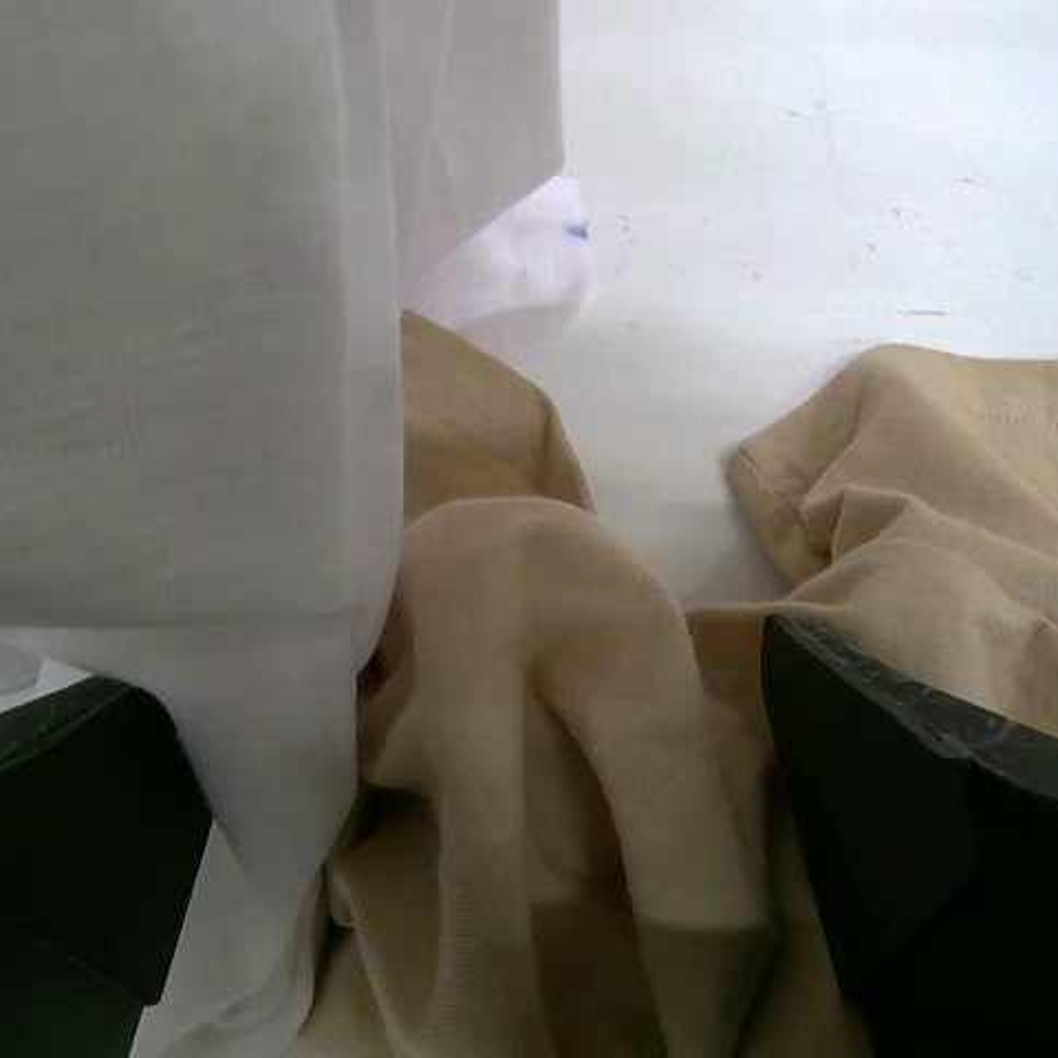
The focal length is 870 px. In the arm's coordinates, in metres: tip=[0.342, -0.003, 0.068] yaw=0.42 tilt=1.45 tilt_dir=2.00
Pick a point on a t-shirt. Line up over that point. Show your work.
T-shirt: at (1015, 505)
Going straight down, the gripper lands at: (499, 635)
Gap right in the image ≈ 0.098 m
Gap up in the image ≈ 0.028 m
Image right, in the arm's axes = (cos(yaw), sin(yaw)) = (cos(0.42), sin(0.42)) = (0.913, 0.408)
Image up, in the arm's axes = (-sin(yaw), cos(yaw)) = (-0.408, 0.913)
Move = gap right × image right + gap up × image up = 0.098 × (0.913, 0.408) + 0.028 × (-0.408, 0.913) = (0.078, 0.066) m
Target = tip + move = (0.342, -0.003) + (0.078, 0.066) = (0.420, 0.063) m
Distance to move = √(0.078² + 0.066²) = 0.102 m
Lined up already (within 0.02 m)? 0.102 ≥ 0.02, so no
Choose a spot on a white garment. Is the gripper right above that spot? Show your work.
White garment: at (87, 287)
Going straight down, the gripper lands at: (499, 635)
Gap right in the image ≈ -0.030 m
Gap up in the image ≈ -0.008 m (measured parallel to the ground, though from here the point appears above the landing spot)
Image right, in the arm's axes = (cos(yaw), sin(yaw)) = (cos(0.42), sin(0.42)) = (0.913, 0.408)
Image up, in the arm's axes = (-sin(yaw), cos(yaw)) = (-0.408, 0.913)
Move = gap right × image right + gap up × image up = -0.030 × (0.913, 0.408) + (-0.008) × (-0.408, 0.913) = (-0.024, -0.020) m
Target = tip + move = (0.342, -0.003) + (-0.024, -0.020) = (0.318, -0.023) m
Distance to move = √((-0.024)² + (-0.020)²) = 0.031 m
Lined up (within 0.02 m)? 0.031 ≥ 0.02, so no
